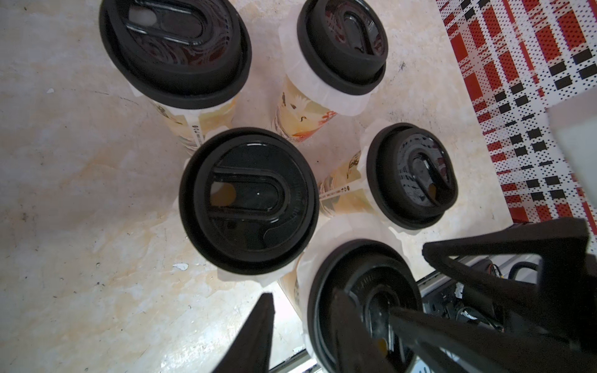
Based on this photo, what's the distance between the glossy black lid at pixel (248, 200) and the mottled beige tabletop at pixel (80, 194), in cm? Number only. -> 25.1
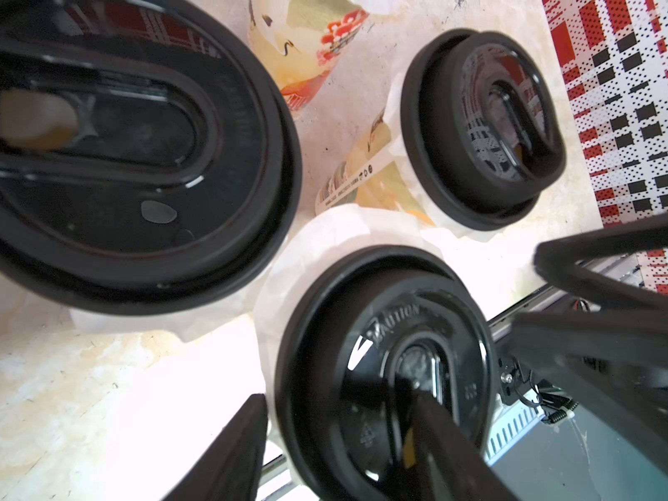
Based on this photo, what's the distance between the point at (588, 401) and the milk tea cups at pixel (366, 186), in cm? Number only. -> 13.3
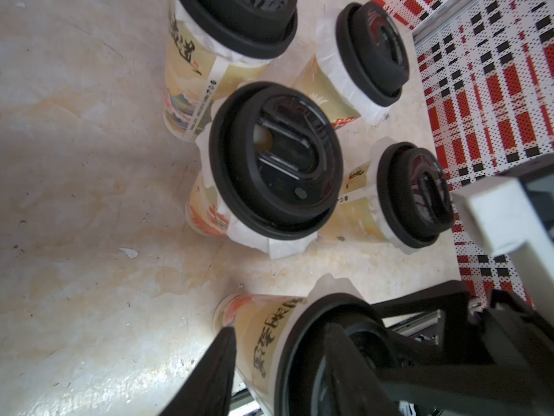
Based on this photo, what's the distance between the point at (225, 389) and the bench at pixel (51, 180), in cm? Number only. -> 24.7
